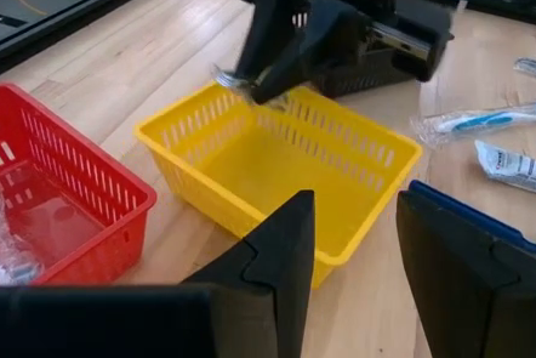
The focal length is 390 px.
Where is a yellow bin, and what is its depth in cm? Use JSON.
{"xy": [241, 153], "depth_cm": 30.9}
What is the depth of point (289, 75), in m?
0.24
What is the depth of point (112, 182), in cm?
21.8
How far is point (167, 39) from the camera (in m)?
0.43
